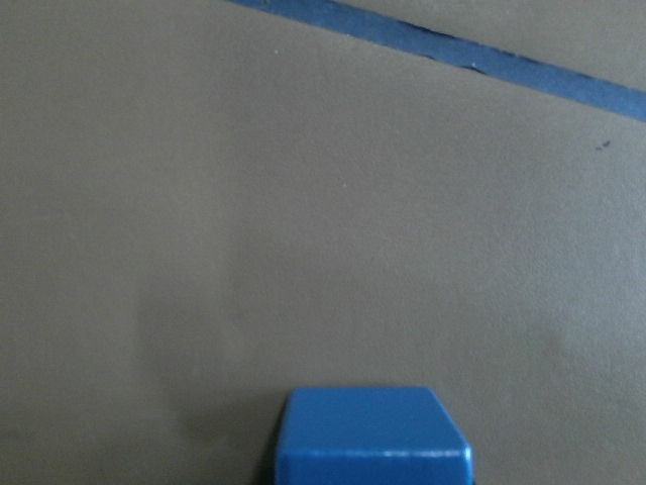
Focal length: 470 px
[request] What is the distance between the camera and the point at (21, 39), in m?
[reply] about 0.156 m
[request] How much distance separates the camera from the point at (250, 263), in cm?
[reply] about 16.2 cm
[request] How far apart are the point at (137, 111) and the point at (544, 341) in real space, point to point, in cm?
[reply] about 16.3 cm
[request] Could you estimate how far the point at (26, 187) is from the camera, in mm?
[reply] about 157 mm
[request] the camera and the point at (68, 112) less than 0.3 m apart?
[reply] yep
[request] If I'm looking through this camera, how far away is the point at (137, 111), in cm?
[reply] about 15.9 cm
